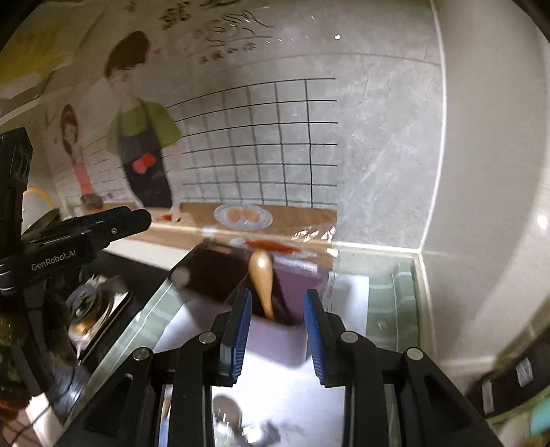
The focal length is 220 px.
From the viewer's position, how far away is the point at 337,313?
0.307 meters

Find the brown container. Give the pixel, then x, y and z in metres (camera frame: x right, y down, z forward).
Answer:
(213, 279), at (-0.075, 0.067, 0.259)

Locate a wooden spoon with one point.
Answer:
(262,279)

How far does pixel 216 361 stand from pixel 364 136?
289 mm

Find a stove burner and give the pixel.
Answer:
(86, 304)

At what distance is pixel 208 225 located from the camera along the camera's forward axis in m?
0.439

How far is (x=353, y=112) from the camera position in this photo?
0.248 metres

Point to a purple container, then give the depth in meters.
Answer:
[296,282], 0.252 meters

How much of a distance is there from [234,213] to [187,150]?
0.145 metres

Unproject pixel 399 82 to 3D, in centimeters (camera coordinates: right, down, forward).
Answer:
(15.2, -17.8, 20.4)

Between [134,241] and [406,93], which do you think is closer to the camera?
[406,93]

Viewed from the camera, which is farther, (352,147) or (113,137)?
(113,137)

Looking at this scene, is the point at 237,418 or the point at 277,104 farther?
the point at 277,104

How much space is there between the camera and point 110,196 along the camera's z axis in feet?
1.710

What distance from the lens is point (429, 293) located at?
24.1cm

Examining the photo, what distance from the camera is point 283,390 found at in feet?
0.708

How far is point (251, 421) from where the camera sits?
0.595ft

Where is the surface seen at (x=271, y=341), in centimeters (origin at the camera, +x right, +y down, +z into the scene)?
(-0.4, 12.5, 21.3)

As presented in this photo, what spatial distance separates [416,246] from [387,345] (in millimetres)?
167

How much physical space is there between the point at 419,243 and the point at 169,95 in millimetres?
487

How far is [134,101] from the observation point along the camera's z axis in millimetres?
331

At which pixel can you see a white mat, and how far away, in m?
[351, 300], 0.321 m
